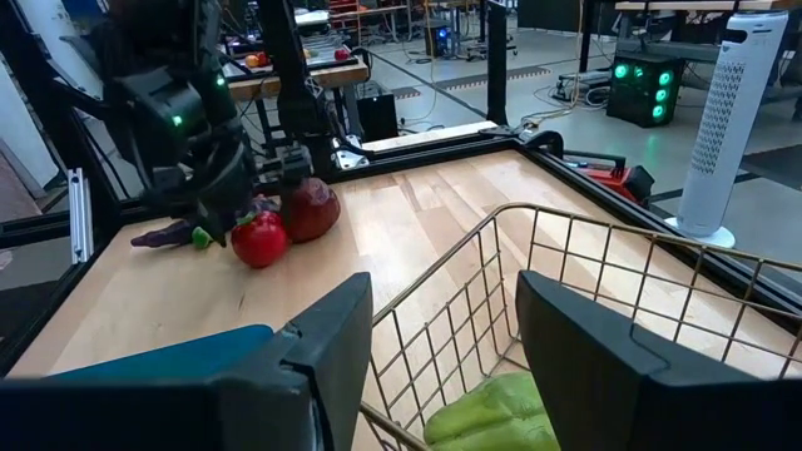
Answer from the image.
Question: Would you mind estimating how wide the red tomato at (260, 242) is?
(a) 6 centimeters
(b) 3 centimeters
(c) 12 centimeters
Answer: (a) 6 centimeters

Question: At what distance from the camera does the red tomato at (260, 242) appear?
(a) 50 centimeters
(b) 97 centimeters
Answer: (a) 50 centimeters

